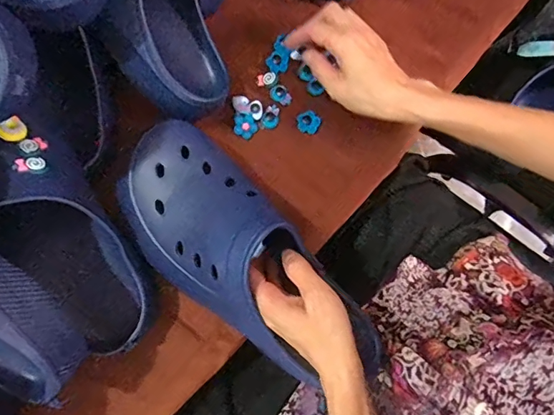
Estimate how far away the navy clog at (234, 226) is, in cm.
40.5
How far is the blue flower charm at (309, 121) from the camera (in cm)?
50.1
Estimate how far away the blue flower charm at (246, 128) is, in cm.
49.6
